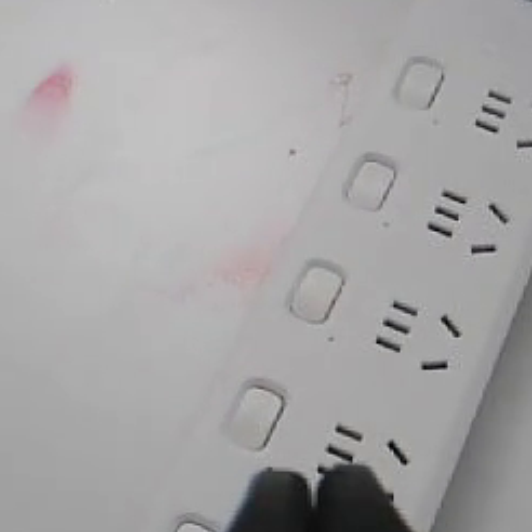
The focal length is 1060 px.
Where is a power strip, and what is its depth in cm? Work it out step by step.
Position in the image: (366, 351)
Endpoints: (261, 292), (476, 403)
Apparent span = sqrt((476 - 261)^2 + (403 - 292)^2) = 242 px
True span ≈ 6.7 cm
Depth = focal length * true span / apparent span = 1060 * 6.7 / 242 = 29.3 cm
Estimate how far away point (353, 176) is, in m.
0.321
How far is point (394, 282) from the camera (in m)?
0.302
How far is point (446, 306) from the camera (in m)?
0.301
